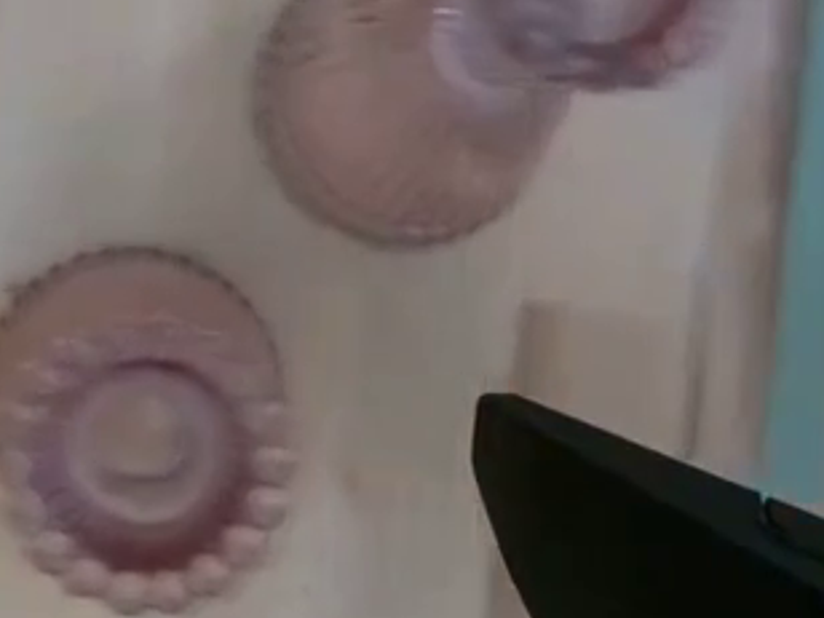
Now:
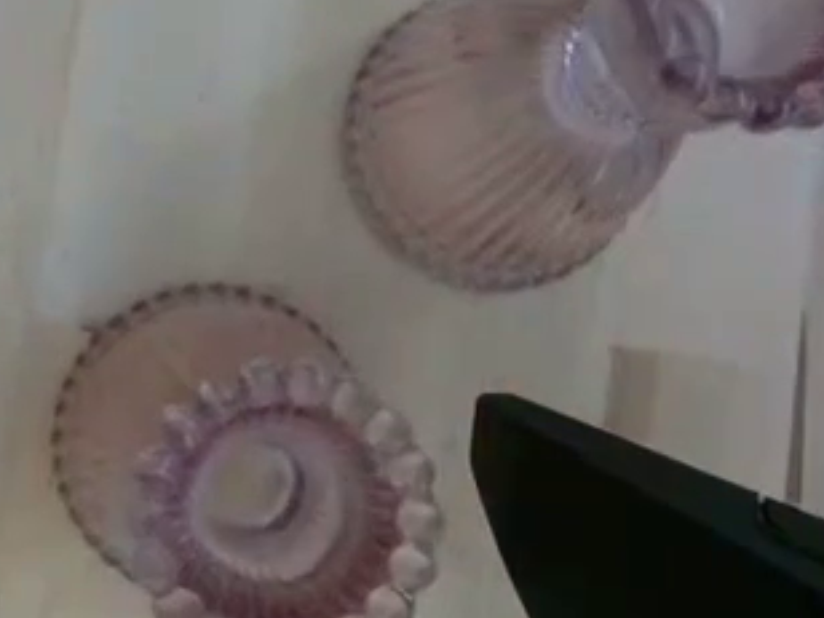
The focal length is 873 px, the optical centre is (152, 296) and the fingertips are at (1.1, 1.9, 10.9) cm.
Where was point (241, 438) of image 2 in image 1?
[118, 391]
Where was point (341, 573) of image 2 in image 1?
[204, 514]
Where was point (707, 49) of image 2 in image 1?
[570, 13]
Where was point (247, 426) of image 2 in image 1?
[119, 379]
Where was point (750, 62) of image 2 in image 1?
[612, 25]
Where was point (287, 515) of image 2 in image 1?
[181, 464]
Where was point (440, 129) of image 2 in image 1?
[340, 92]
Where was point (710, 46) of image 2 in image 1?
[574, 10]
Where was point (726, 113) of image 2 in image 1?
[568, 75]
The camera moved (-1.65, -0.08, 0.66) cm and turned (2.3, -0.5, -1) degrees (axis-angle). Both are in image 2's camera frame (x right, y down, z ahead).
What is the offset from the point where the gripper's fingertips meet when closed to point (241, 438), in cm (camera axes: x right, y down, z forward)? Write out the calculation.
Match in image 1: (118, 391)
Lens distortion: small
With the camera's turn undone = (118, 391) rotated by (-2.3, 0.5, 1) degrees = (124, 426)
Disparity in x = 124 - 241 = -117 px
Pixels from centre = 124 - 152 = -28 px
Depth = (focal length · move right - pixels from centre · move ahead) / disparity = (873 · (-1.65) - (-28) · 0.66) / (-117) = (-1440.45 - (-18.48)) / (-117) = -1421.97 / (-117) = 12.2 cm
Right of the camera = (x - centre x) · depth / focal length = (241 - 152) · 12.2 / 873 = 1.2 cm
Down from the camera = (y - centre y) · depth / focal length = (438 - 296) · 12.2 / 873 = 2.0 cm
From the fingertips = (right, down, depth) - fingertips = (1.2, 2.0, 12.2) - (1.1, 1.9, 10.9) = (0.1, 0.1, 1.3) cm
Between the fingers? maybe
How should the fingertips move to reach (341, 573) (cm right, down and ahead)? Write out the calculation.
Match in image 1: (204, 514)
Lens distortion: small
With the camera's turn undone = (204, 514) rotated by (-2.3, 0.5, 1) degrees = (208, 553)
Disparity in x = 208 - 341 = -133 px
Pixels from centre = 208 - 152 = 56 px
Depth = (focal length · move right - pixels from centre · move ahead) / disparity = (873 · (-1.65) - 56 · 0.66) / (-133) = (-1440.45 - 36.96) / (-133) = -1477.41 / (-133) = 11.1 cm
Right of the camera = (x - centre x) · depth / focal length = (341 - 152) · 11.1 / 873 = 2.4 cm
Down from the camera = (y - centre y) · depth / focal length = (573 - 296) · 11.1 / 873 = 3.5 cm
From the fingertips = (right, down, depth) - fingertips = (2.4, 3.5, 11.1) - (1.1, 1.9, 10.9) = (1.3, 1.6, 0.2) cm
Between the fingers? maybe
